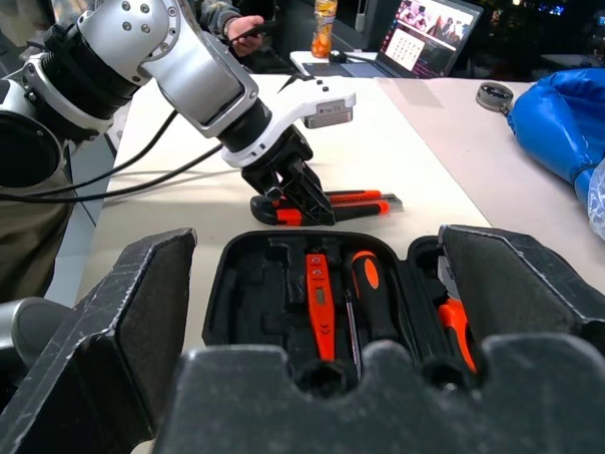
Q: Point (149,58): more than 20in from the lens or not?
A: No.
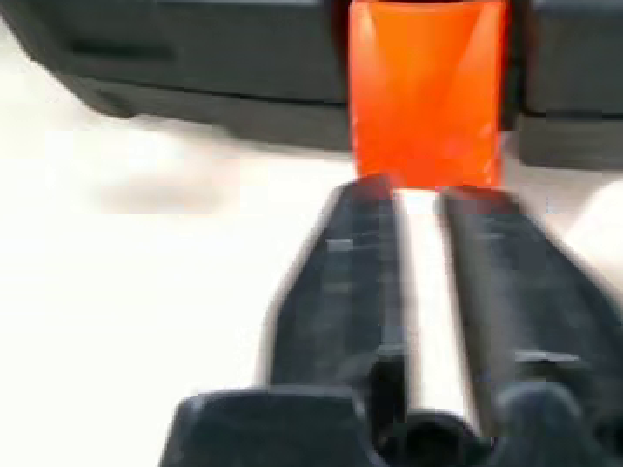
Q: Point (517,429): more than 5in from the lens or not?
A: No.
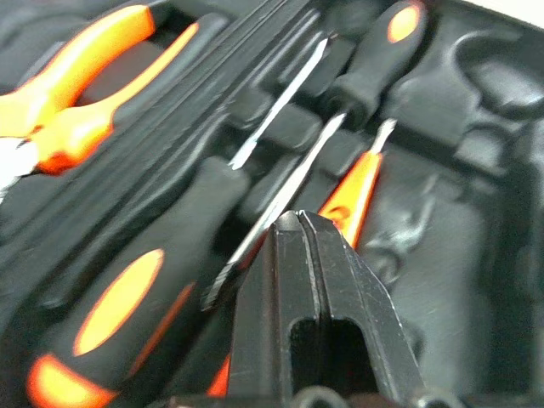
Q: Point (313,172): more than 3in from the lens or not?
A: Yes.
